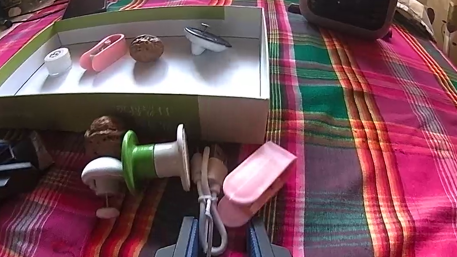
Q: Tell me whether the box at [217, 95] is left or right of the cloth at [405, 192] in the image.
A: Left
Q: Imagine sliding the box at [217, 95] to where the pink clip at [261, 174] is: how far left/right, up/down and forward/back does it go, by the camera's axes? (Unit: millimeters)
A: Right: 20 mm, down: 40 mm and back: 15 mm
Q: Which direction on screen, down or up, brings the cloth at [405, 192] to the box at [217, 95]?
A: Up
Q: Is a gripper opening of 40 mm wide enough to fit around the pink clip at [261, 174]? Reply YES or NO.
A: YES
